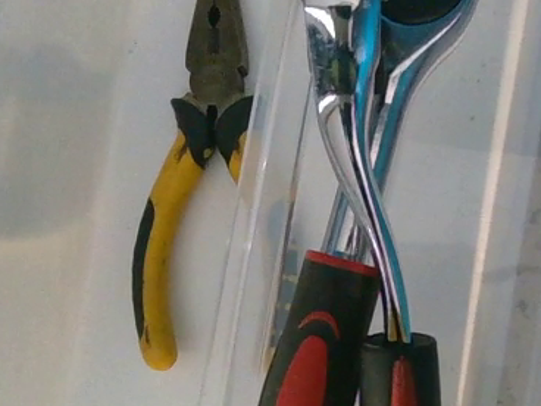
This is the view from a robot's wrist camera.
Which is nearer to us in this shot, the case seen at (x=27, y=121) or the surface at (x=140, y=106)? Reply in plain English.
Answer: Looking at the case seen at (x=27, y=121) and the surface at (x=140, y=106), the camera sits closer to the case seen at (x=27, y=121).
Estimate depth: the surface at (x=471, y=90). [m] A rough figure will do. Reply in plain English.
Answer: The distance between the lens and the surface at (x=471, y=90) is 0.20 metres.
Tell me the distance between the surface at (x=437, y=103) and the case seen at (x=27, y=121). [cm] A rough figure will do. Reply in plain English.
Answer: The direct distance between the surface at (x=437, y=103) and the case seen at (x=27, y=121) works out to 13 centimetres.
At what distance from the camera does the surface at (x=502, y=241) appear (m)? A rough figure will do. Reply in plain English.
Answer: The surface at (x=502, y=241) lies at roughly 0.19 metres from the camera.
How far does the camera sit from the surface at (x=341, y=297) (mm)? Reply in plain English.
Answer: In this image, the depth of the surface at (x=341, y=297) is roughly 114 millimetres.
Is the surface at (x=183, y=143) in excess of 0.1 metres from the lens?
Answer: Yes.
